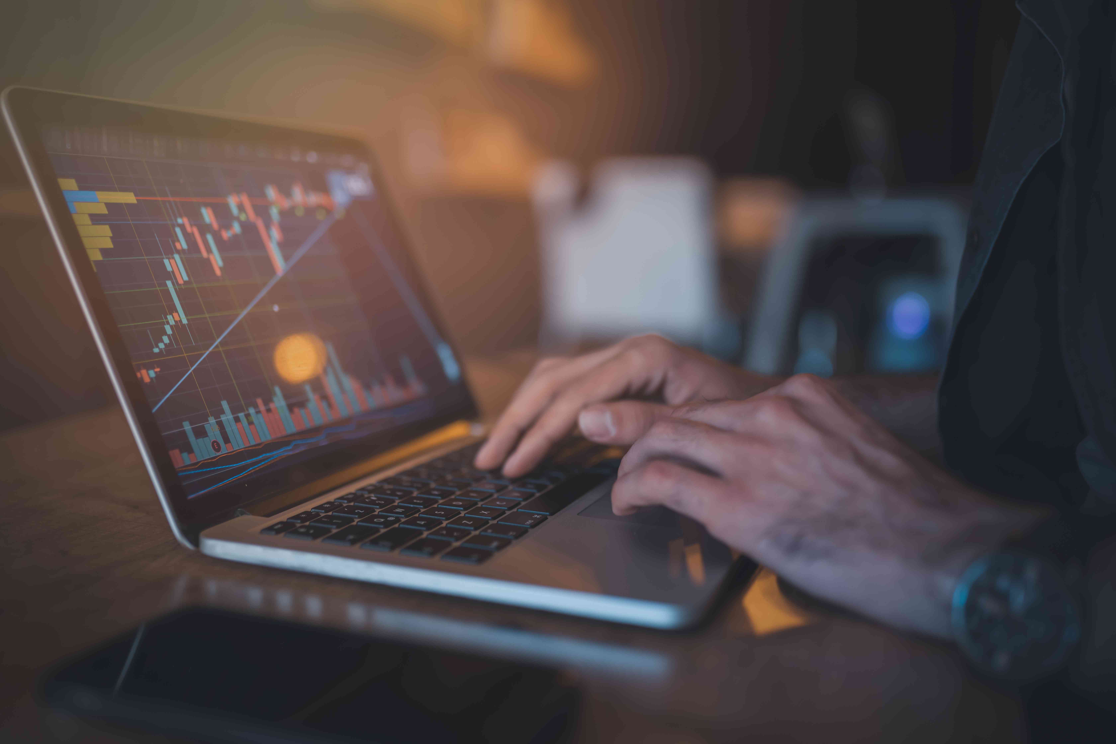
[INFO] more remote of the laptop screen and the keyboard key at (564, 494): The laptop screen.
[INFO] the blurred white box real width: 30.6 cm.
[INFO] gripper opening for the wristwatch: 4.1 cm.
[INFO] deeper object, the laptop keyboard vs the blurred white box: The blurred white box.
